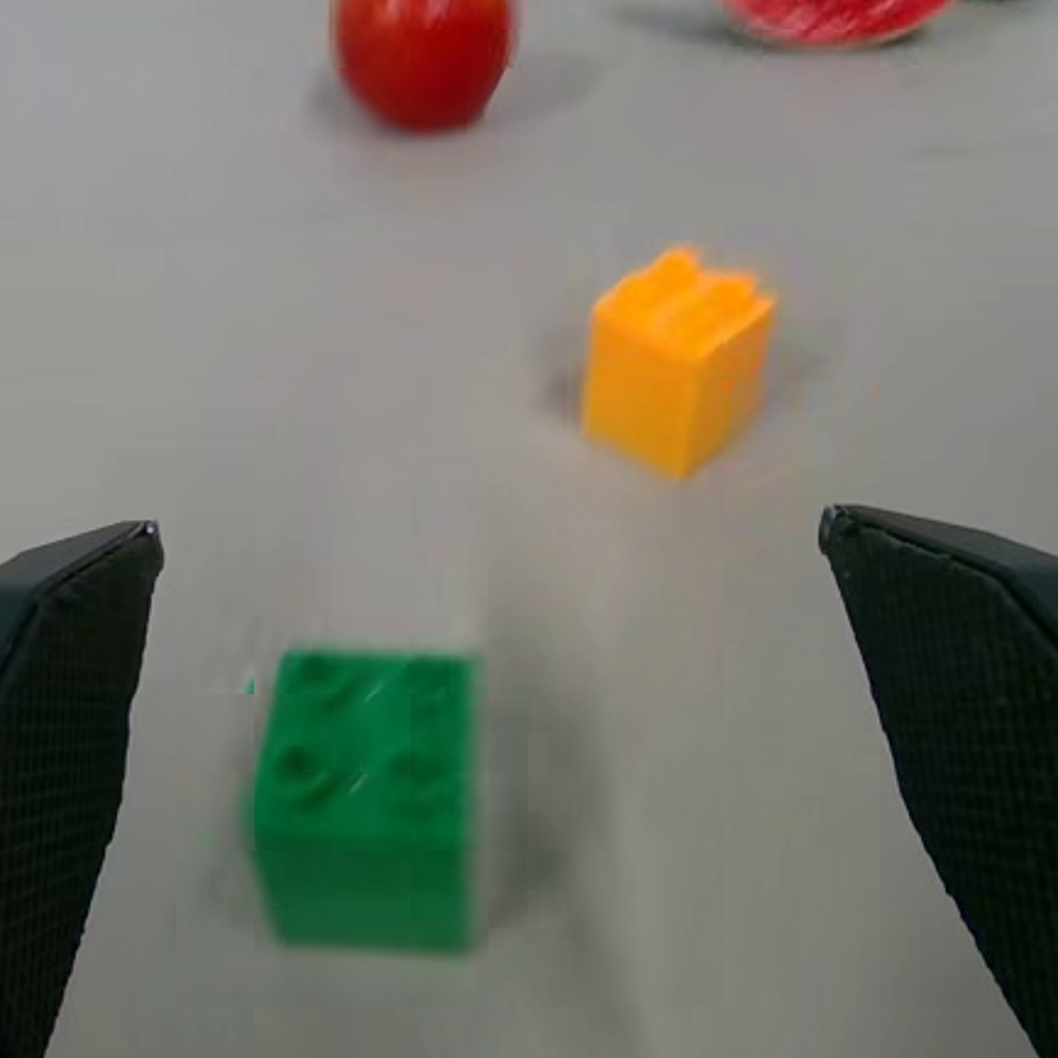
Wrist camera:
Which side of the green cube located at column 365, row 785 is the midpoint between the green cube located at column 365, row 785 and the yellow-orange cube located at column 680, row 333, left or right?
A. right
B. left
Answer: A
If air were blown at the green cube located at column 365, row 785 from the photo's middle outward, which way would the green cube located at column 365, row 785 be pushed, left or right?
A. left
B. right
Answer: A
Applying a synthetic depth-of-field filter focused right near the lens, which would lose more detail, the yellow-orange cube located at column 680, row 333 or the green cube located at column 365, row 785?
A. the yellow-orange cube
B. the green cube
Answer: A
